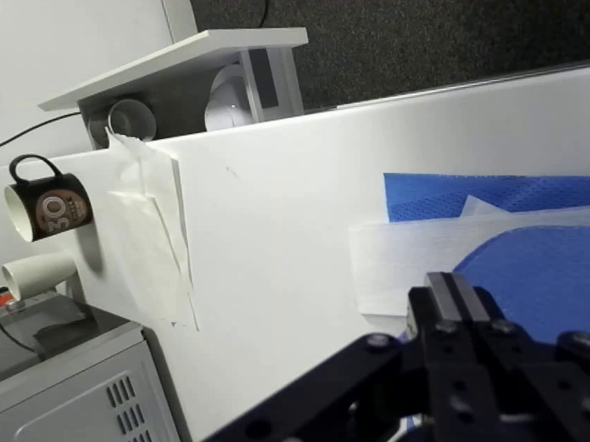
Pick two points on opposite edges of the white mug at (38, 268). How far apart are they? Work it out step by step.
True size ≈ 6.6 cm
Edges: (34, 256), (46, 290)
Apparent size = √((46 − 34)² + (290 − 256)²) = 36 px
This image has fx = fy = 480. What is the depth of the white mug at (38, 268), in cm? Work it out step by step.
Distance from the camera = focal length × true size ÷ apparent size = 480 × 6.6 ÷ 36 = 88.0 cm
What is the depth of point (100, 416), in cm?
70.6
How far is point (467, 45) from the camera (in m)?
1.22
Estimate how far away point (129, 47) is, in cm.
162.5
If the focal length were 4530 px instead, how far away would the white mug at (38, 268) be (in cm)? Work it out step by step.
Distance from the camera = focal length × true size ÷ apparent size = 4530 × 6.6 ÷ 36 = 830.5 cm
